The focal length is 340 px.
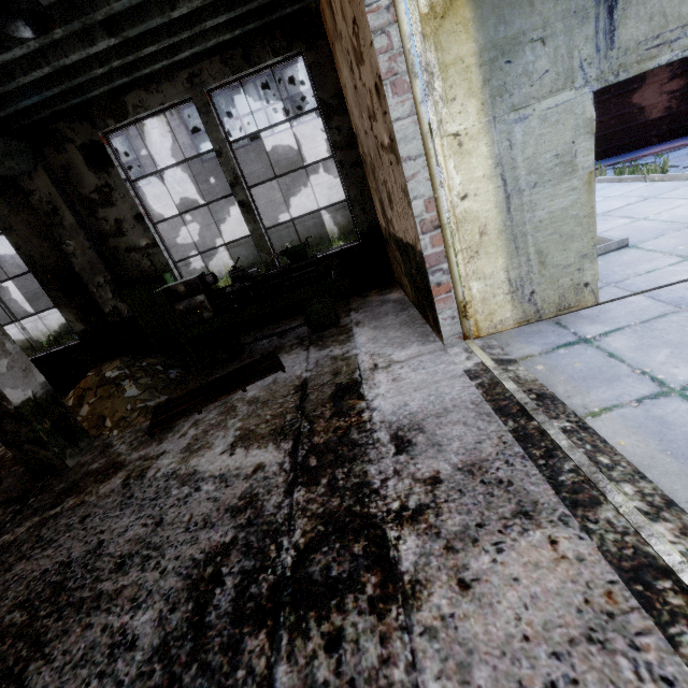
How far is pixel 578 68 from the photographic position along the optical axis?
2.95 m

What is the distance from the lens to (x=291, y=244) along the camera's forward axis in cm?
1636

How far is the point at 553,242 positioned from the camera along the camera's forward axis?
3.57m

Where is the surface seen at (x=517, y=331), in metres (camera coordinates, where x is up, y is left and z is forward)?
(0.15, -2.09, 4.14)

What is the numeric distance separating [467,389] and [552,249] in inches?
69.2

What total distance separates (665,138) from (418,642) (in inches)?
602

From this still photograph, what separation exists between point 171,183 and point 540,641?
710 inches

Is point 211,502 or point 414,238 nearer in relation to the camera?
point 211,502

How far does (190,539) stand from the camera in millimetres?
2811

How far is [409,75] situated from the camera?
120 inches

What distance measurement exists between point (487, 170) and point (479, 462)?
269 cm

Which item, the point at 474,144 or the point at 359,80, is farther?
the point at 359,80

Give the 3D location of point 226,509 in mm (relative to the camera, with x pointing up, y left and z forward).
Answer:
(-1430, 1020, 2980)

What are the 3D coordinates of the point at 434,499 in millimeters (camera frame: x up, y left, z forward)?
(-1084, -634, 2400)

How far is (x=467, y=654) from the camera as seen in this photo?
5.33 feet

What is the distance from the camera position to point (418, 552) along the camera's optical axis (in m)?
2.12

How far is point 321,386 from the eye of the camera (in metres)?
4.32

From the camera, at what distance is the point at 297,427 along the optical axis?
3.71 metres

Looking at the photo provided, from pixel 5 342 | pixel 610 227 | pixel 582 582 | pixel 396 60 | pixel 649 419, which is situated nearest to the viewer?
pixel 582 582

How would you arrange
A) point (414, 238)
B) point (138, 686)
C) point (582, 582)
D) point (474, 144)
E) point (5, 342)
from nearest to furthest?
point (582, 582)
point (138, 686)
point (474, 144)
point (414, 238)
point (5, 342)

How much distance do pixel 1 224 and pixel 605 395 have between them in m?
9.54

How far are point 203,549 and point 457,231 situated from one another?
12.1ft

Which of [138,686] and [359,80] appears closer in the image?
[138,686]
